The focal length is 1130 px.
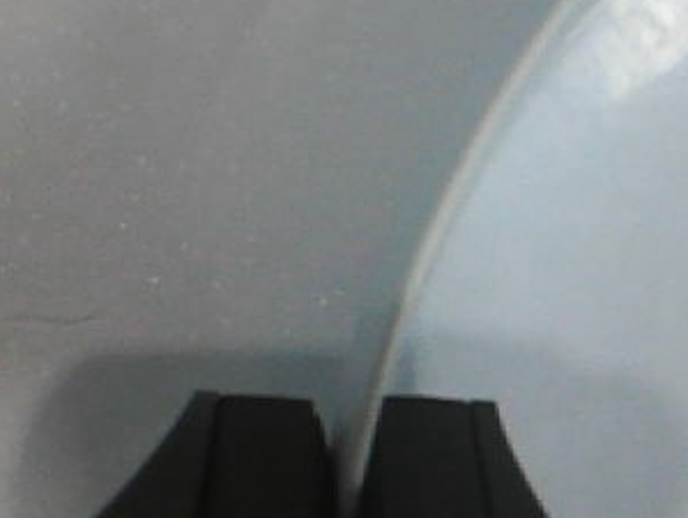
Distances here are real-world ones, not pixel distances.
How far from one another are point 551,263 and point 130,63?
0.057m

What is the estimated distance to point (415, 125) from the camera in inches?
5.98

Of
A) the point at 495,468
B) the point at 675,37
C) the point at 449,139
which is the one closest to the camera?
the point at 495,468

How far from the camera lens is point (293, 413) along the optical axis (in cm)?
11.1

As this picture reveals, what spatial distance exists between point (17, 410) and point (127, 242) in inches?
1.02

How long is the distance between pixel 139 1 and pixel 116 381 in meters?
0.049

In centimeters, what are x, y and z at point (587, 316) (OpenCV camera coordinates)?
(3.0, 0.7, 14.1)

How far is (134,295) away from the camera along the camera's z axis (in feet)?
0.478

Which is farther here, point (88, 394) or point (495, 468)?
point (88, 394)

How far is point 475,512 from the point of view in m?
0.096

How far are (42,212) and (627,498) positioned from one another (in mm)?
84

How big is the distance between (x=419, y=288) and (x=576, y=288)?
0.022m

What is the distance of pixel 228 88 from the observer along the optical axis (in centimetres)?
14.3

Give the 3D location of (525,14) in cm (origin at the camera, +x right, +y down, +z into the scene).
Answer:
(2.5, -3.3, 15.3)

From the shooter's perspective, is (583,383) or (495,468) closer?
(495,468)

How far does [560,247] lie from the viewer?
136mm

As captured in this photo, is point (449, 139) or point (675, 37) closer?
point (675, 37)

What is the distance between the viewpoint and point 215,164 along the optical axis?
0.145 metres

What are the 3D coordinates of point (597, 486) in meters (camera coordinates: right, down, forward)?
(0.033, 0.030, 0.149)

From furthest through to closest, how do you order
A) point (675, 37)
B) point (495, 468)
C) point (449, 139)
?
point (449, 139) → point (675, 37) → point (495, 468)

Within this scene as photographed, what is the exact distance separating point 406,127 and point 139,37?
37 mm

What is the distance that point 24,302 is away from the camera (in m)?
0.143

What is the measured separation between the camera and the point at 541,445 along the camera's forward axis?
143 millimetres
